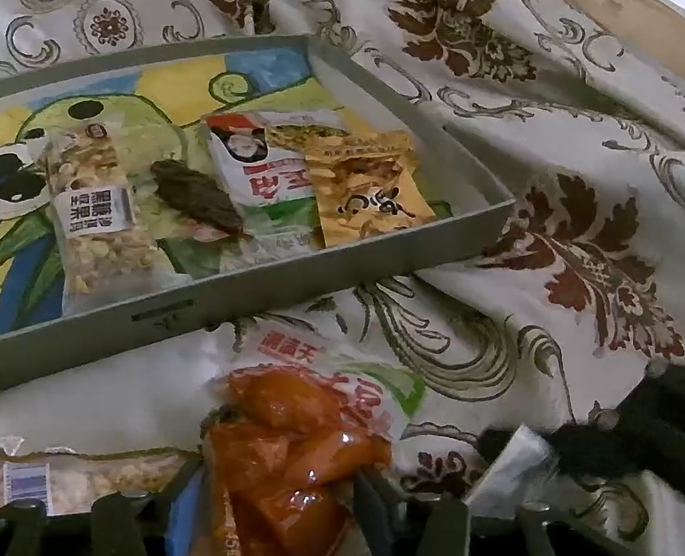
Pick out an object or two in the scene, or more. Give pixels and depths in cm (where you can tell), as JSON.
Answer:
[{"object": "grey tray", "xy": [342, 280], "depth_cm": 20.9}, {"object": "white pack", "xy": [255, 170], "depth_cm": 27.8}, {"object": "floral cloth", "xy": [574, 118], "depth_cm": 32.9}, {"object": "orange pack", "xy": [294, 450], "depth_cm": 14.4}, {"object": "gold pack", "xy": [368, 190], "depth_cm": 25.1}, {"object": "clear bag", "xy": [74, 477]}]

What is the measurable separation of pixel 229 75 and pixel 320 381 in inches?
11.21

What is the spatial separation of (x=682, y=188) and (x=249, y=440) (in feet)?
0.96

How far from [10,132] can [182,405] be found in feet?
0.85

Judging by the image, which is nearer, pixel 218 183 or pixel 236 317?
pixel 236 317

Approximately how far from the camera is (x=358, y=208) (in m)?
0.24

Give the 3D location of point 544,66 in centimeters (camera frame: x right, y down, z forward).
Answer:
(17.7, -18.8, 38.0)

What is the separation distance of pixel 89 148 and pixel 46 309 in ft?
0.29

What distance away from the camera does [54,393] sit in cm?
14.9

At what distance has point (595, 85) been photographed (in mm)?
338

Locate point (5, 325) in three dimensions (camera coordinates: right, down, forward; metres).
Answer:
(-0.146, 0.016, 0.181)

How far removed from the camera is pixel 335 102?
366 mm

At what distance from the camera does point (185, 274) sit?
20.4 cm

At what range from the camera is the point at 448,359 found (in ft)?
0.67

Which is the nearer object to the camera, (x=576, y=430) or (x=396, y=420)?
(x=576, y=430)

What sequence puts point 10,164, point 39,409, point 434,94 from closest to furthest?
point 39,409 < point 10,164 < point 434,94

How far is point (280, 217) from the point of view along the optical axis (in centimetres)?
24.7

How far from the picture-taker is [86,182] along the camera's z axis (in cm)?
20.6
